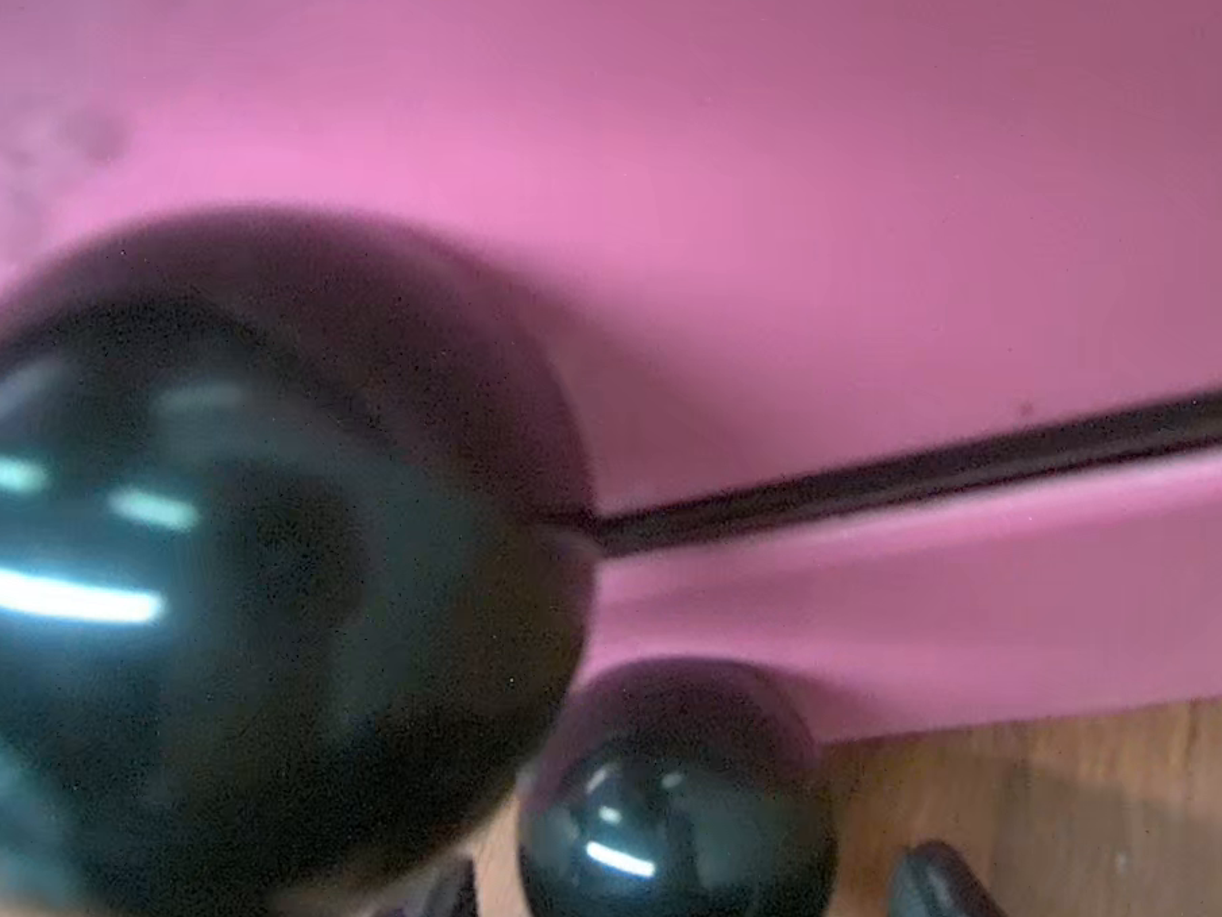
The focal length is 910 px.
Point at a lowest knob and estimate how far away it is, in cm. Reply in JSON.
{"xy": [675, 842], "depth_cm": 7.6}
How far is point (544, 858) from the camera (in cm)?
8.0
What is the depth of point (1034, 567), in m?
0.075
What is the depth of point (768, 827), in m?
0.078
